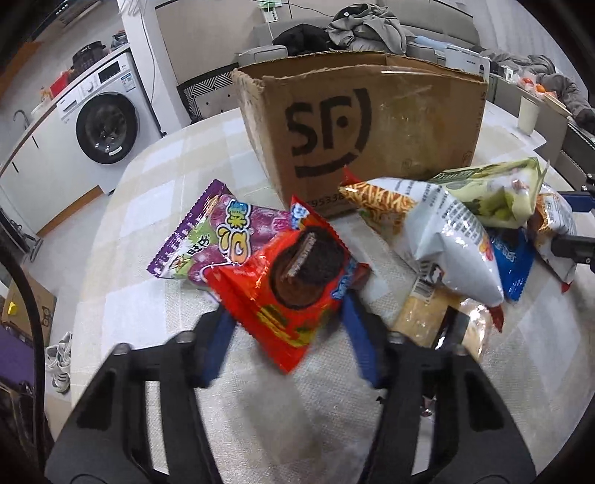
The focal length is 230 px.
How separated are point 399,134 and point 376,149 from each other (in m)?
0.025

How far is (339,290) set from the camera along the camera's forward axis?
0.331 feet

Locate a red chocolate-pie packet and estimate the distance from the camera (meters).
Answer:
(290, 282), 0.092 meters

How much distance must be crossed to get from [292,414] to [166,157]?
0.469 metres

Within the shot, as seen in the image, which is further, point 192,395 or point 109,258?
point 109,258

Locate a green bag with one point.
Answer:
(495, 193)

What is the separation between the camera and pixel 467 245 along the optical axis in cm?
8.9

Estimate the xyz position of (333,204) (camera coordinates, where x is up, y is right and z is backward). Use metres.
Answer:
(0.027, 0.036, -0.197)

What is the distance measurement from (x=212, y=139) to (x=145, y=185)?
6.14 inches

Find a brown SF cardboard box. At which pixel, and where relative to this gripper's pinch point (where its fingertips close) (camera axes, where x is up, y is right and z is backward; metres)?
[372, 126], offset (0.116, 0.060, -0.020)

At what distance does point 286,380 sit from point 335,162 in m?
0.160

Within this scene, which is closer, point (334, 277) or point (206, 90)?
point (334, 277)

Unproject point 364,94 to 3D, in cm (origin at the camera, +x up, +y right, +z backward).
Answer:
(9.7, 5.0, -13.1)

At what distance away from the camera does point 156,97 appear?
1303 millimetres

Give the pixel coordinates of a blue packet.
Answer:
(513, 264)

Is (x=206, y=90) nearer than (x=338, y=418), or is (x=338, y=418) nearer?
(x=338, y=418)

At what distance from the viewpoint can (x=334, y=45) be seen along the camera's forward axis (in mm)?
1453

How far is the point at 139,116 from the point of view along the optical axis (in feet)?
4.308

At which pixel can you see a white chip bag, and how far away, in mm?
(450, 245), 96 mm

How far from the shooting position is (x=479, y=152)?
0.251 m

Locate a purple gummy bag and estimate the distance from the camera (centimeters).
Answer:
(219, 238), 18.3 centimeters

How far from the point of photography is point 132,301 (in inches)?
7.28

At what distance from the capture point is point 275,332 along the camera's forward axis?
0.302ft
